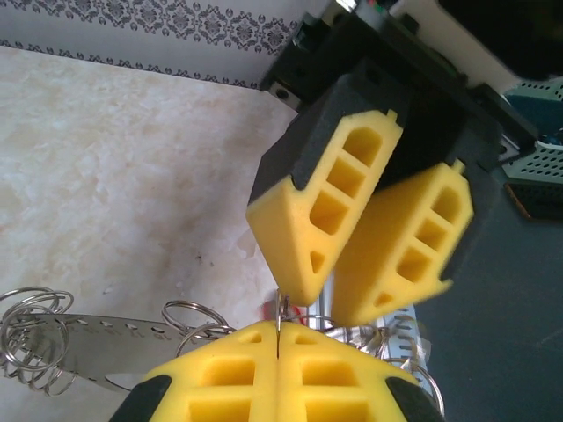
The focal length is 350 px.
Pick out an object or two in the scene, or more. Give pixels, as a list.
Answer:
- holed metal strip (97,330)

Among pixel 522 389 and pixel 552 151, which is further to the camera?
pixel 552 151

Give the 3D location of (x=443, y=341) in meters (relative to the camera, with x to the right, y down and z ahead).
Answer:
(0.189, 0.143, 0.385)

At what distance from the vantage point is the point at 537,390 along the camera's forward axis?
36.5cm

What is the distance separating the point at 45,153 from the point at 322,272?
50.9 cm

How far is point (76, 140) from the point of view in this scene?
0.497 metres

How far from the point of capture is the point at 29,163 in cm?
45.6

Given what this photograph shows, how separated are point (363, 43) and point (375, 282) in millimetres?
78

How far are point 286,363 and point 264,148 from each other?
0.502 metres

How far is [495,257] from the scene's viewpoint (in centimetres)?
47.5

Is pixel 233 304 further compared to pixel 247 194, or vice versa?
pixel 247 194

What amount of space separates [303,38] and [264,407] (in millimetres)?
121

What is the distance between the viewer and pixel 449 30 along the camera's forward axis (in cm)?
11.3

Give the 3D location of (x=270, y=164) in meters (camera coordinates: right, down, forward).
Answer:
(-0.002, -0.016, 0.116)

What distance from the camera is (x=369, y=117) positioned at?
0.347ft

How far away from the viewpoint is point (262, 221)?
105 mm

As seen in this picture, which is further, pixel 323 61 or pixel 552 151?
pixel 552 151

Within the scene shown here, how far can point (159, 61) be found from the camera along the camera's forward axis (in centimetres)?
69.8
